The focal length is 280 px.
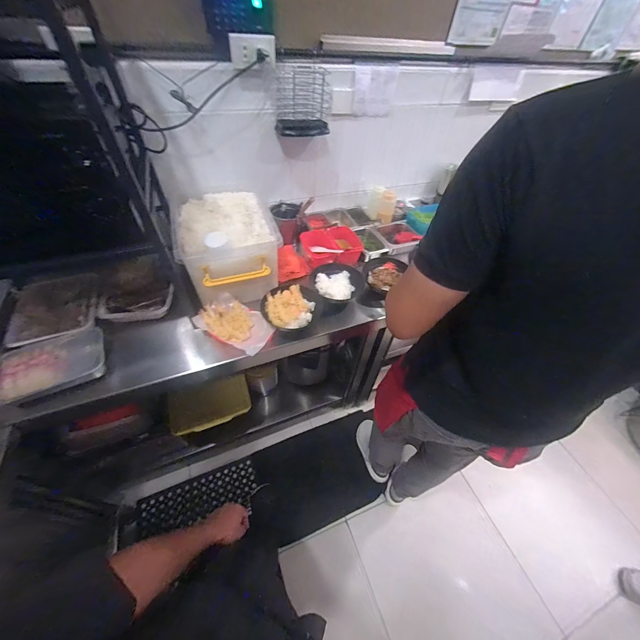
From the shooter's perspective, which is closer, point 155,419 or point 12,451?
point 12,451

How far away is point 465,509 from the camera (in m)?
1.267

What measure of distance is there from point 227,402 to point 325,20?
4.417 ft

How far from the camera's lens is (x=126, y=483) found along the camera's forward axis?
41.66 inches

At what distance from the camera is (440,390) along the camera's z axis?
2.074ft

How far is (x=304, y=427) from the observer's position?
1449 millimetres

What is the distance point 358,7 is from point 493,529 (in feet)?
6.585

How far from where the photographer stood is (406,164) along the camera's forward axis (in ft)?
3.861

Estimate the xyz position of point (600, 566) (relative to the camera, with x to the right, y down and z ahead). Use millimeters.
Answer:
(1132, 993, 1127)

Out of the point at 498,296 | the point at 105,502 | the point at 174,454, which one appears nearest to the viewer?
the point at 498,296

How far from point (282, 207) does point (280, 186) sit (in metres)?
0.098

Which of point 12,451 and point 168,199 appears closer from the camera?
point 12,451

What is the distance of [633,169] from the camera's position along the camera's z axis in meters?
0.365

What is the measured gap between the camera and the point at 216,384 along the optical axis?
1.136m

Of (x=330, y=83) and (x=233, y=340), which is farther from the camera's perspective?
(x=330, y=83)

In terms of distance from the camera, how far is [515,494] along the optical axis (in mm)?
1303

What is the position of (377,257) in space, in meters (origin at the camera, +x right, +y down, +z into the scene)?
(0.225, -0.246, 1.094)

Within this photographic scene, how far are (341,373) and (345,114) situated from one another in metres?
1.078

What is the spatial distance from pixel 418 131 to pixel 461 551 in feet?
5.830

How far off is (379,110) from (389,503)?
1.611m

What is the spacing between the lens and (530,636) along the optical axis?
1.044 metres

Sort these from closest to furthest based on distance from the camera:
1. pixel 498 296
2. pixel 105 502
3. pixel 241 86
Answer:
1. pixel 498 296
2. pixel 241 86
3. pixel 105 502

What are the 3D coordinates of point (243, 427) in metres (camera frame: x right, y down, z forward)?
(-0.361, 0.503, 1.312)
